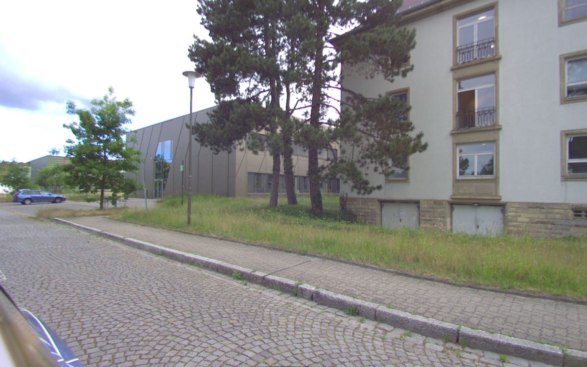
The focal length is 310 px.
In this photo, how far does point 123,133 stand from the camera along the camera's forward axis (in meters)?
19.8

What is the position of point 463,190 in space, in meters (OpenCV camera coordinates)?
(9.41, 0.41, 16.42)

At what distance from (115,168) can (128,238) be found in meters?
13.1

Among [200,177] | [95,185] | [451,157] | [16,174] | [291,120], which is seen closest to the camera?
[291,120]

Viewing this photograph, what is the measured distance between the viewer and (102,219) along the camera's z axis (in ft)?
48.9

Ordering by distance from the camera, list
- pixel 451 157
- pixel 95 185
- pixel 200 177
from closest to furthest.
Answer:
pixel 451 157 → pixel 95 185 → pixel 200 177

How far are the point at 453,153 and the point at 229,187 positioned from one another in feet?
65.8

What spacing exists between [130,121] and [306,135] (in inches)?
485

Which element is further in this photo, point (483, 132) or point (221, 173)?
point (221, 173)

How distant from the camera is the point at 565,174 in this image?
1376 centimetres

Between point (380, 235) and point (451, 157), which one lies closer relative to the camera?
point (380, 235)

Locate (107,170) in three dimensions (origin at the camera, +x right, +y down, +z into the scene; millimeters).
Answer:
(-10642, -668, 17858)

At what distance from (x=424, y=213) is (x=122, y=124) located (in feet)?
62.3

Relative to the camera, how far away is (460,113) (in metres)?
19.0

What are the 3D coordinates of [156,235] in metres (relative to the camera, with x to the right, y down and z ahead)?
(-4.24, 1.65, 9.78)

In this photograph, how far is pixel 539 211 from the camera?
47.0 ft

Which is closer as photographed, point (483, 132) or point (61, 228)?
point (61, 228)

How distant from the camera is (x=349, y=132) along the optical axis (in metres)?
12.5

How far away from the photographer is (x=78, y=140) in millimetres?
16889

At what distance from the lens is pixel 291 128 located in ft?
40.7

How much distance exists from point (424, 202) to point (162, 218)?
14.1 m

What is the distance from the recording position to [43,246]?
8281mm

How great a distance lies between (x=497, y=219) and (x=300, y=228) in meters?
11.8
